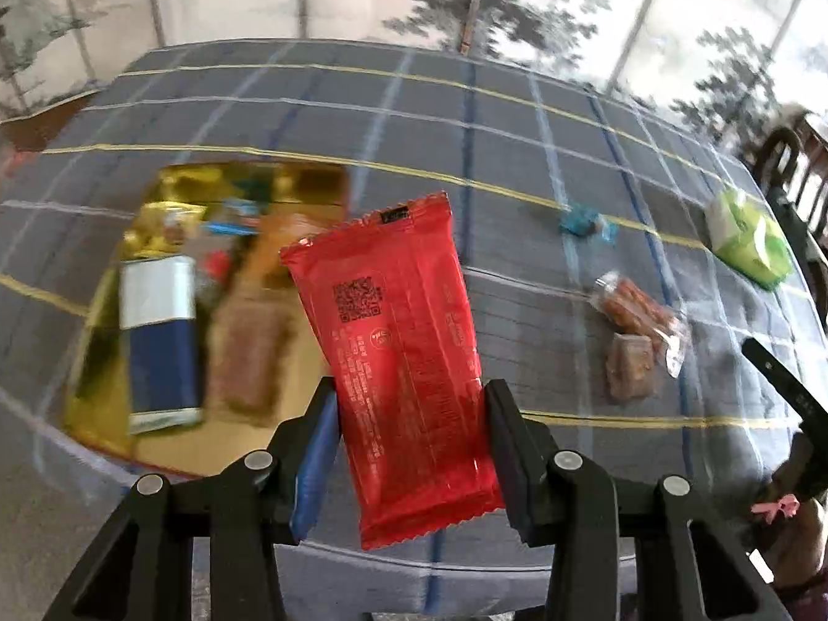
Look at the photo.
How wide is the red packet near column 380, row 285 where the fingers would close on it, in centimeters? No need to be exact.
4 cm

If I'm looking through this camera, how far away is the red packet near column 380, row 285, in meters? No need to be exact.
0.11 m

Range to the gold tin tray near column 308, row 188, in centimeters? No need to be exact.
30 cm

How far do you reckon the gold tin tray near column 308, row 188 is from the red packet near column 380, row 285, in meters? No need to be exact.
0.22 m

